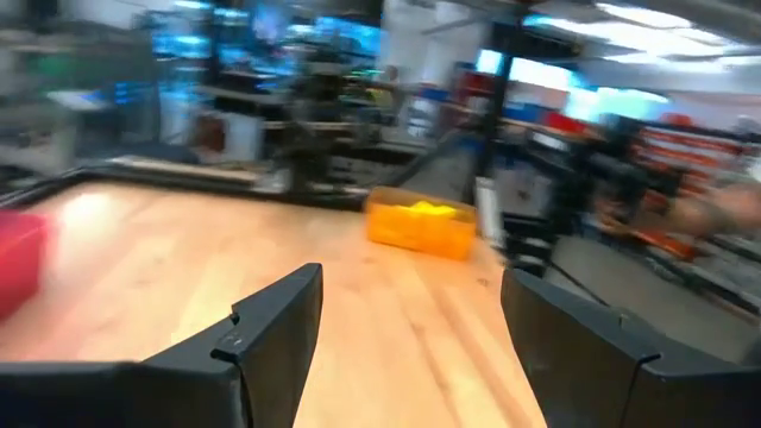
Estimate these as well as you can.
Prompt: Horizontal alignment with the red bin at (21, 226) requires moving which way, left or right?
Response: left

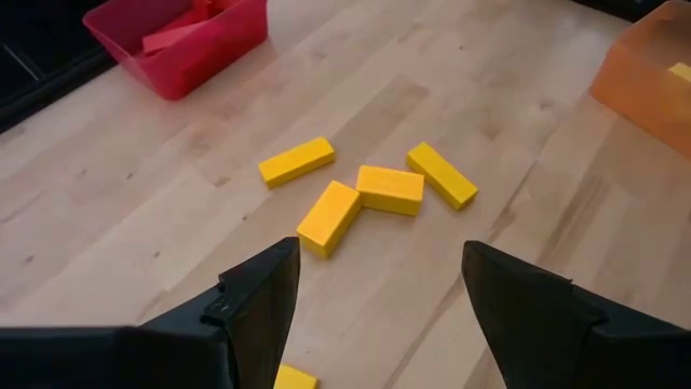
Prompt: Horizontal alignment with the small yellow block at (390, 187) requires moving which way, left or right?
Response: right

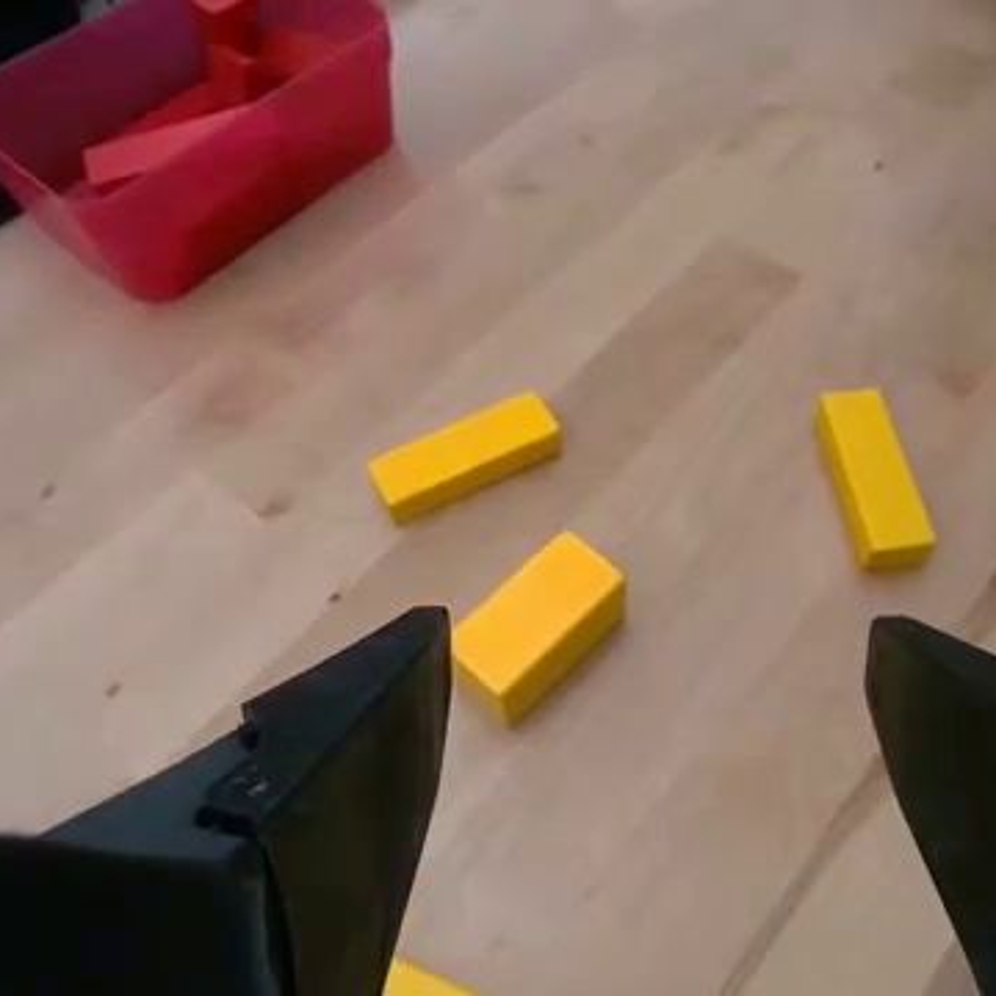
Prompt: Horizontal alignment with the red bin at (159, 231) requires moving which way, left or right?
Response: left

